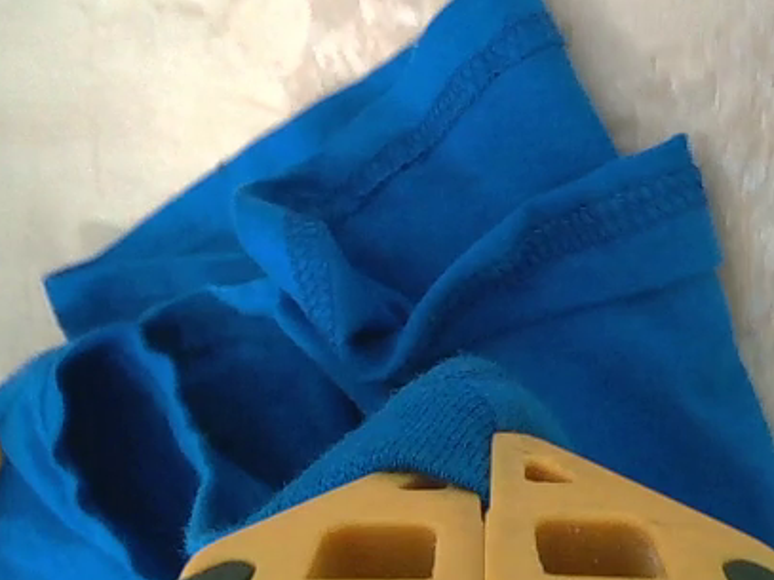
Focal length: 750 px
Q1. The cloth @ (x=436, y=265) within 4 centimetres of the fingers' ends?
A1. no

